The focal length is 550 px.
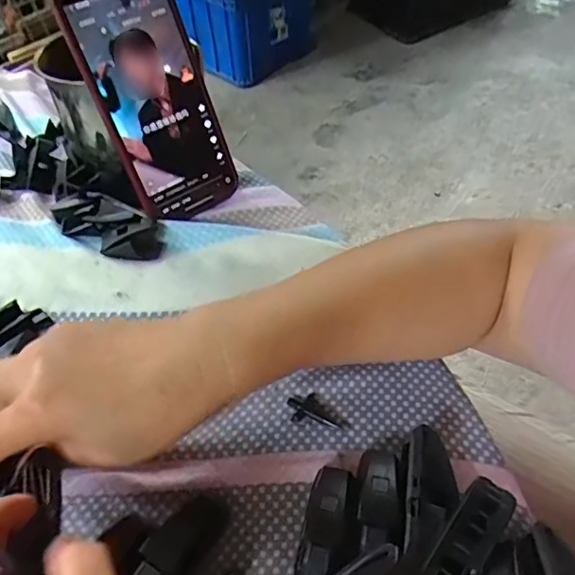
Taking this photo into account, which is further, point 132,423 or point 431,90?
point 431,90

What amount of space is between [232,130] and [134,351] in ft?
5.715

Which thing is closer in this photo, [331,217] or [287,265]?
[287,265]

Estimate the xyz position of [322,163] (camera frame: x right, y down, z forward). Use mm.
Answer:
(115, -410, 1875)

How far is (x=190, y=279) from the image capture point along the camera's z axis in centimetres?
37.0

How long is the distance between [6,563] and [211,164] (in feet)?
0.977

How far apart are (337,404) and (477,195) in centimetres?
152.8

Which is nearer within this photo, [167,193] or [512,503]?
[512,503]

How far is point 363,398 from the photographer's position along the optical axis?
1.006ft

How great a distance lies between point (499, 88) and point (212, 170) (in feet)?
6.596

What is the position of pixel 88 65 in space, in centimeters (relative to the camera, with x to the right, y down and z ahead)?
(-12.8, -14.1, 36.5)

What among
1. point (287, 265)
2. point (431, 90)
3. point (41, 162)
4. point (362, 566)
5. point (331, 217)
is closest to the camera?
point (362, 566)

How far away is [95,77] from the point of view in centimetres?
36.7

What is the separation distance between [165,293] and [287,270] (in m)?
0.083

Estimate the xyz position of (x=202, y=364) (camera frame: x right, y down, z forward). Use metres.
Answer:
(-0.037, 0.034, 0.238)

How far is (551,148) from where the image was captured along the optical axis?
1.863 m

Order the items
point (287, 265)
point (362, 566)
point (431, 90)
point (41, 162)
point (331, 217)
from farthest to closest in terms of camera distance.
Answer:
point (431, 90) → point (331, 217) → point (41, 162) → point (287, 265) → point (362, 566)

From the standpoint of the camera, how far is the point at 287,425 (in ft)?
0.970

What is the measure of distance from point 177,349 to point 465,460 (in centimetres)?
16.0

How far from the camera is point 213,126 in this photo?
41.4 cm

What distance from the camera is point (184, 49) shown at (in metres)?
0.394

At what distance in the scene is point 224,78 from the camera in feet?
7.540

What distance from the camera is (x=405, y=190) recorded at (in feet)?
5.627
